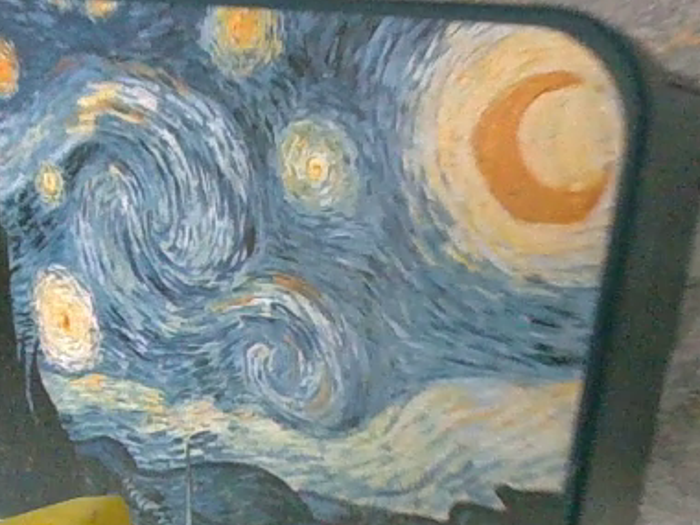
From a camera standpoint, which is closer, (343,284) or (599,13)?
(343,284)

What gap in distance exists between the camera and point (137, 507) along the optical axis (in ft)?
0.508

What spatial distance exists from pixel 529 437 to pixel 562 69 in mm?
50

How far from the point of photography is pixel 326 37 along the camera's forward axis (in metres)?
0.109

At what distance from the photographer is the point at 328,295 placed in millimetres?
116

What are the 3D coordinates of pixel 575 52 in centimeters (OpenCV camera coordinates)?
(2.8, -2.6, 8.8)

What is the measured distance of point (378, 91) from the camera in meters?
0.105

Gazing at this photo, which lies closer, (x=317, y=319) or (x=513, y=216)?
(x=513, y=216)

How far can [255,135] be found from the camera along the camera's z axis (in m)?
0.120

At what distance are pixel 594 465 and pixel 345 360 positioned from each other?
41mm

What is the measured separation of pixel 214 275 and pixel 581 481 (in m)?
0.071

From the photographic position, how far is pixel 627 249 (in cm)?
9.0

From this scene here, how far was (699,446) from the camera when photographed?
158 mm

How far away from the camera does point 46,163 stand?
0.503ft

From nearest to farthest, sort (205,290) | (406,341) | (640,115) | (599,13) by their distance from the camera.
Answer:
(640,115)
(406,341)
(205,290)
(599,13)

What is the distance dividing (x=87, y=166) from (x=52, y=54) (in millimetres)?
23

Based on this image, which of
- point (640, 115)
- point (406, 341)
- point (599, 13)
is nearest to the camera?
point (640, 115)

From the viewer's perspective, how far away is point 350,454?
0.119 m

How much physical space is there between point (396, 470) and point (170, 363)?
0.052 m

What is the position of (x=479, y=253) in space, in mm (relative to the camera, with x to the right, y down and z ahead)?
(18, -1, 100)

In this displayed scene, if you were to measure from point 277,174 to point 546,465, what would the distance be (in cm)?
6.1

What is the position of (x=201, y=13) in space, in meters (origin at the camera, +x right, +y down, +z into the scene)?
(-0.025, -0.042, 0.122)
